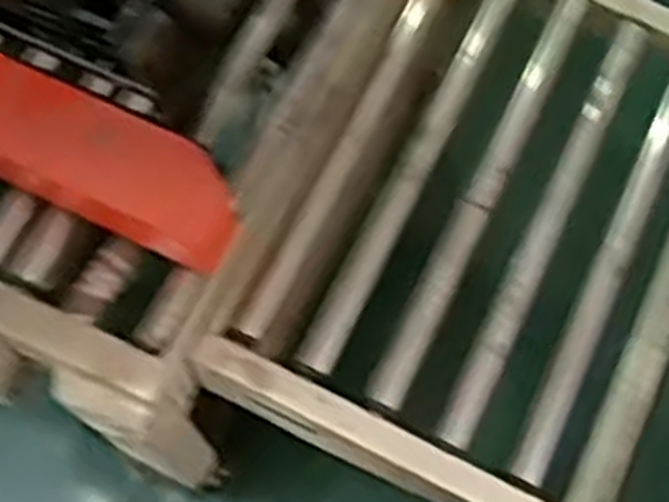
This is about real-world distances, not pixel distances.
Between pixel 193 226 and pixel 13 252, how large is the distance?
0.208 metres

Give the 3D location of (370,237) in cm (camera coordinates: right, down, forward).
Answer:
(3.6, -1.3, 105.8)

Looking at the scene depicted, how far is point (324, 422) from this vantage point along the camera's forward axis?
980 mm

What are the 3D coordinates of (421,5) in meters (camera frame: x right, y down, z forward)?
(0.094, -0.267, 1.143)

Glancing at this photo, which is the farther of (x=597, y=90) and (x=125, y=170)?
(x=597, y=90)

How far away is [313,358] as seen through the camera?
1.013 m

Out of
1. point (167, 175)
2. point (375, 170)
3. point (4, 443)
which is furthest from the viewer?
point (4, 443)

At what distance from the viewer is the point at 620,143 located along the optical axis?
112.4 cm

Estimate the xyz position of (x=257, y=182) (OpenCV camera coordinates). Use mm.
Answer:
(-75, -67, 1035)

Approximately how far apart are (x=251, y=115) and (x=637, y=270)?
23.39 inches

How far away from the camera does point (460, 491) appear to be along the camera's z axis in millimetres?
956

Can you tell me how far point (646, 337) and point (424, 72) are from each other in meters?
0.363

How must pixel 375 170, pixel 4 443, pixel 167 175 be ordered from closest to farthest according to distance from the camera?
pixel 167 175, pixel 375 170, pixel 4 443

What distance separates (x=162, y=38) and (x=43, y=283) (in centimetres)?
30.2

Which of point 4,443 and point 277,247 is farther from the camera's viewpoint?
point 4,443

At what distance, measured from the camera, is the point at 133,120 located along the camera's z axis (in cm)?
96.7

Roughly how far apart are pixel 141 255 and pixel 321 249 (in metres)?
0.171

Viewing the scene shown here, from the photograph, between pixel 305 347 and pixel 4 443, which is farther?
pixel 4 443

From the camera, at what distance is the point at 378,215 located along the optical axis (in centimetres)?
105.6

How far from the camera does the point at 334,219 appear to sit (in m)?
1.043

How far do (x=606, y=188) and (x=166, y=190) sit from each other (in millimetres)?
490

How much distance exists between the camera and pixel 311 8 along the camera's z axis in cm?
119.7

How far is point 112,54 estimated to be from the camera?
3.692 ft
